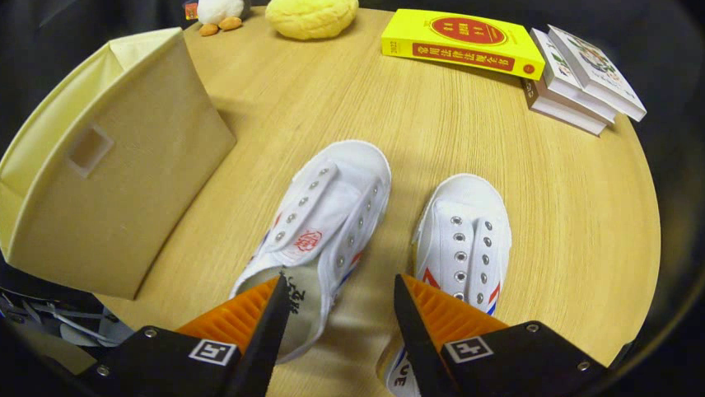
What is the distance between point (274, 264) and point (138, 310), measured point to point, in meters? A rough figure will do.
Looks like 0.24 meters.
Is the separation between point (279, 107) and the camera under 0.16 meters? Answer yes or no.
no
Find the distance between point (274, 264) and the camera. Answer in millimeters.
About 169 millimeters from the camera.
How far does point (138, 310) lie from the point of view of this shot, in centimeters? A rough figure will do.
Approximately 22 centimeters.
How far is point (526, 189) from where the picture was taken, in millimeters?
Somewhere near 271 millimeters.
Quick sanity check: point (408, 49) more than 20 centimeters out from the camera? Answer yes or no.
yes
